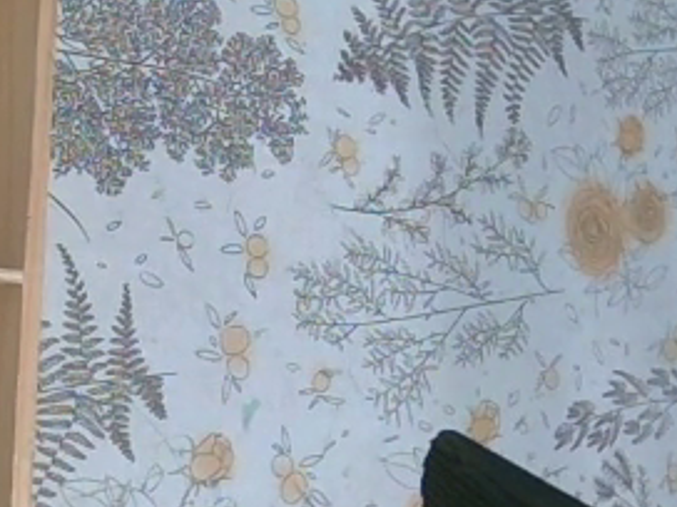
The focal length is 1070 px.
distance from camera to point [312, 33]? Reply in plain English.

In camera coordinates, point [312, 33] has a depth of 43.0 cm.

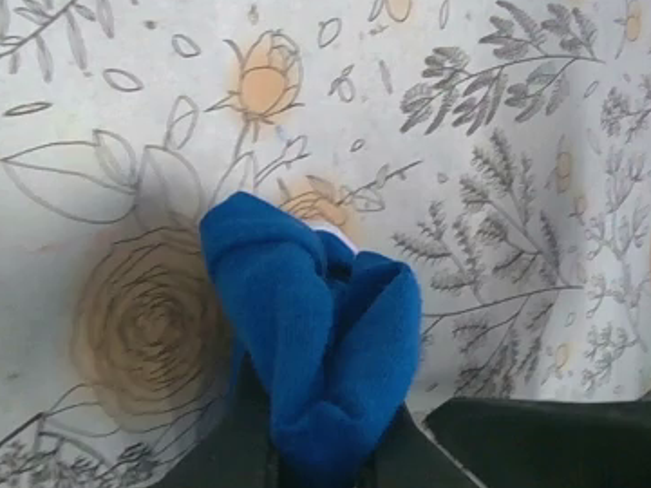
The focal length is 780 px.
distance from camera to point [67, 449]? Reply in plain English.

In camera coordinates, point [67, 449] has a depth of 14.3 cm.

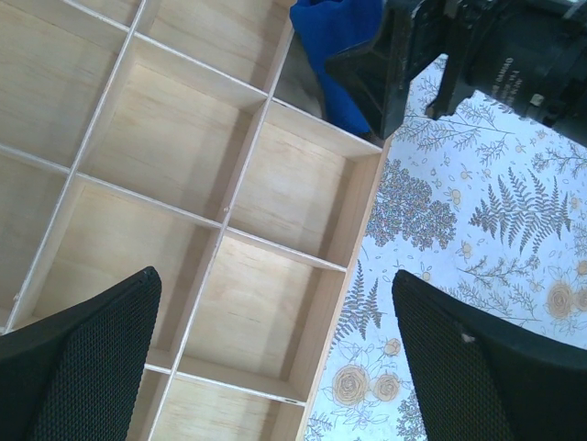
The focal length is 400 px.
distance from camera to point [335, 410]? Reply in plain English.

In camera coordinates, point [335, 410] has a depth of 36.8 cm.

